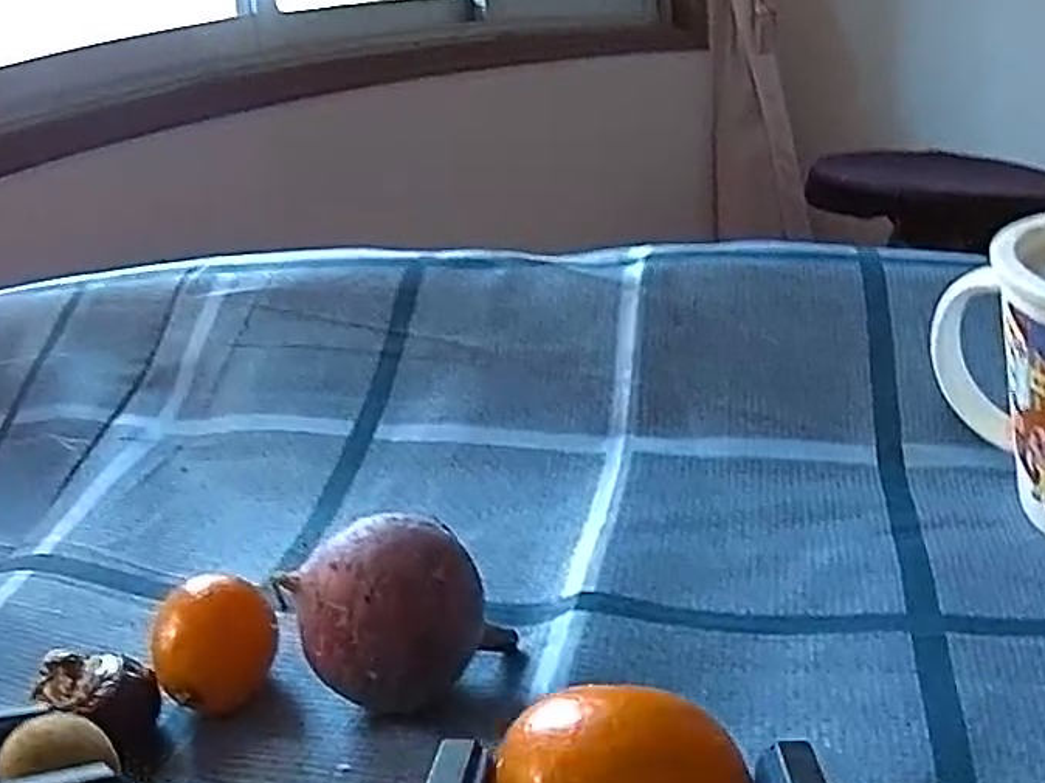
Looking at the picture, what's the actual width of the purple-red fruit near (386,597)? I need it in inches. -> 1.9
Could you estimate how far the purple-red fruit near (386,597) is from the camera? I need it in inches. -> 8.7
